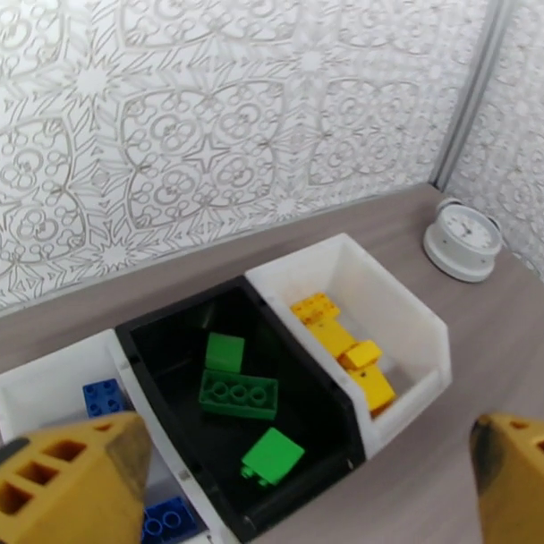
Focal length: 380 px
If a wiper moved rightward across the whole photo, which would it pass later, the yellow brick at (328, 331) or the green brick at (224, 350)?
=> the yellow brick
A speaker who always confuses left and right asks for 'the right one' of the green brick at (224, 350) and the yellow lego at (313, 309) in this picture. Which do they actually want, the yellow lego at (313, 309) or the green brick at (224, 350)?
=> the green brick
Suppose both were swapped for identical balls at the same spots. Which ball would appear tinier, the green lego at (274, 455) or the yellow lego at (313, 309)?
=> the yellow lego
